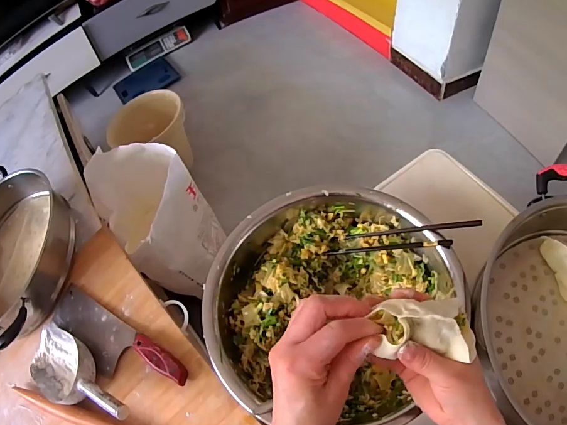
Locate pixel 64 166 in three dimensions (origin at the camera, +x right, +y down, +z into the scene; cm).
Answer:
(-53.4, -13.2, 82.9)

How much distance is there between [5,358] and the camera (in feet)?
1.907

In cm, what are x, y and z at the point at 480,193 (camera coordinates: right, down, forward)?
(33.9, -4.4, 61.3)

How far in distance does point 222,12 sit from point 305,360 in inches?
73.55

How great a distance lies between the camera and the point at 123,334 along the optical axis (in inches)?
21.34

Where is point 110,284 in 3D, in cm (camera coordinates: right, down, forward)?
(-29.9, 11.0, 60.6)

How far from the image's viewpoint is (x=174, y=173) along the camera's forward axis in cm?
72.0

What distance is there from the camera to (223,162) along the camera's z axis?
132.9cm

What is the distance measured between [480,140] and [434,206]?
2.533ft

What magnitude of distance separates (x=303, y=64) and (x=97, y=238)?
1236mm

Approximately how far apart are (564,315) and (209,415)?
0.511 m

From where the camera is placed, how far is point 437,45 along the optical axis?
118.3 cm

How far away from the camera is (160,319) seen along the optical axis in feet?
1.814

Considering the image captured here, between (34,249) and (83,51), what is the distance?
118.1cm

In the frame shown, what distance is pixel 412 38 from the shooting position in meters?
1.274

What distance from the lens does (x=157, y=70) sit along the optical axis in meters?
1.651

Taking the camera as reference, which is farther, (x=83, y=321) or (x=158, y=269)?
(x=158, y=269)

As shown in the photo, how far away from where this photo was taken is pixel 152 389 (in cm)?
49.8

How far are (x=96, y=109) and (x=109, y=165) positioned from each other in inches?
40.63
